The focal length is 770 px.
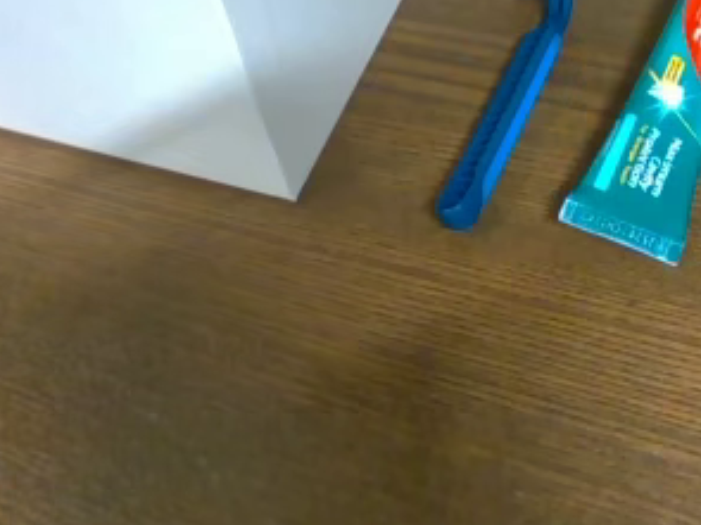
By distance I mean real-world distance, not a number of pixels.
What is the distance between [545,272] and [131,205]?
14.0 centimetres

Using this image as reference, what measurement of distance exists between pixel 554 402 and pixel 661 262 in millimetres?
54

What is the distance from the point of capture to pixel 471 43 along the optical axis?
0.921 ft

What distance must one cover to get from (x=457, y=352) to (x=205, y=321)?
77mm

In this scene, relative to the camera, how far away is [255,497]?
0.206 metres

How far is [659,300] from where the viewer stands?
21.7 centimetres

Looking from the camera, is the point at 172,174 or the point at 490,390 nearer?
the point at 490,390

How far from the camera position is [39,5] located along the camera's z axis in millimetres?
213

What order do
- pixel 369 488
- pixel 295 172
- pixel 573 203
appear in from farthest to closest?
pixel 295 172, pixel 573 203, pixel 369 488

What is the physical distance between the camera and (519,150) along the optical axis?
0.251 m

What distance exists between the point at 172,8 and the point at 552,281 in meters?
0.129

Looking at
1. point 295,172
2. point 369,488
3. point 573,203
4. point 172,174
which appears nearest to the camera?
point 369,488

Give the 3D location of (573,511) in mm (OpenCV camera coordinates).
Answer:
(55, 61, 192)

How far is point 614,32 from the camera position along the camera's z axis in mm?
272

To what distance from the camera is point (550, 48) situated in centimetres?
26.5

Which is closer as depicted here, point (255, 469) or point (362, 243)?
point (255, 469)

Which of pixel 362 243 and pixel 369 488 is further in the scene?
pixel 362 243

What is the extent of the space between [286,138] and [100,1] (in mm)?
68

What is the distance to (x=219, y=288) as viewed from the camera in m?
0.243

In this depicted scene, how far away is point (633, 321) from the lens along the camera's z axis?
8.44 inches

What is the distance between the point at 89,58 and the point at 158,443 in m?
0.114

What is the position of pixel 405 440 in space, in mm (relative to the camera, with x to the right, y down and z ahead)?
(15, 47, 208)

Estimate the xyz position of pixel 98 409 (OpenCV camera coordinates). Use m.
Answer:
(-0.074, 0.043, 0.228)
